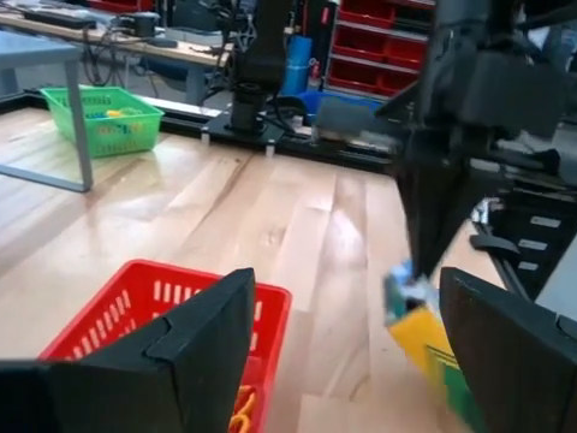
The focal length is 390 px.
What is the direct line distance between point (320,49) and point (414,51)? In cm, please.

about 91.0 cm

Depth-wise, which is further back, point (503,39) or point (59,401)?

point (503,39)

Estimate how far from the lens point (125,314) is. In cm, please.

about 26.3 cm

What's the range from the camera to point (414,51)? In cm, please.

about 339.7 cm

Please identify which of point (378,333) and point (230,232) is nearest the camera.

point (378,333)

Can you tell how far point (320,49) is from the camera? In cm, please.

about 379.3 cm

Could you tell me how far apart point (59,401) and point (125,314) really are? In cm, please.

about 24.5 cm

